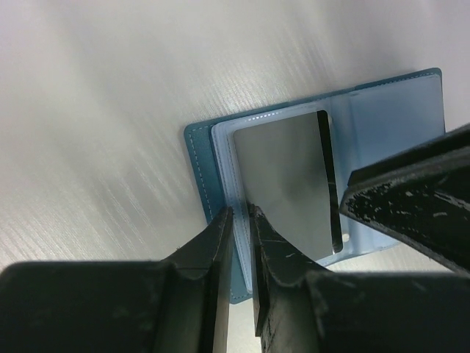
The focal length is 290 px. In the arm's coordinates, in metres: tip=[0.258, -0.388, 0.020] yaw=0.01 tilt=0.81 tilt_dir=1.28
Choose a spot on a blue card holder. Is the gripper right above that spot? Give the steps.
Blue card holder: pixel (382, 118)
Going straight down, the gripper lands at: (240, 213)
Offset right in the picture ≈ 0.083 m
Offset up in the picture ≈ 0.050 m
Picture right, in the arm's axes = (cos(yaw), sin(yaw)) = (cos(0.01), sin(0.01)) = (1.000, 0.010)
Picture up, in the arm's axes = (-sin(yaw), cos(yaw)) = (-0.010, 1.000)
Move = offset right × picture right + offset up × picture up = 0.083 × (1.000, 0.010) + 0.050 × (-0.010, 1.000) = (0.083, 0.051) m
Target = tip + move = (0.258, -0.388) + (0.083, 0.051) = (0.341, -0.337) m
Length of the move = √(0.083² + 0.051²) = 0.097 m
Lined up (within 0.02 m)? 0.097 ≥ 0.02, so no
